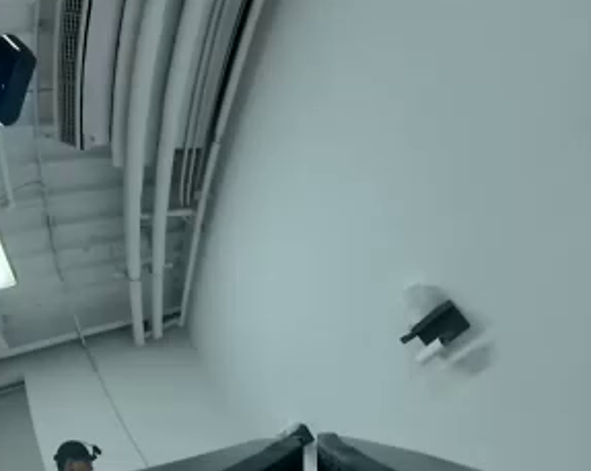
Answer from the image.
The distance between the camera and the spot at pixel column 180, row 256 comes out to 106.8 in.
Between the spot at pixel column 128, row 167 and the spot at pixel column 33, row 369, the more distant from the lens is the spot at pixel column 33, row 369.
From where the picture was taken, the spot at pixel column 342, row 179 is about 44.4 in away.
As far as I can tell, the spot at pixel column 571, row 360 is 21.9 in from the camera.
Seen from the camera, the spot at pixel column 365, row 83 lies at a depth of 39.1 in.
The camera is separated from the spot at pixel column 394, row 346 by 39.5 in.
The segment joining the spot at pixel column 571, row 360 and the spot at pixel column 394, row 346 has a length of 22.1 in.
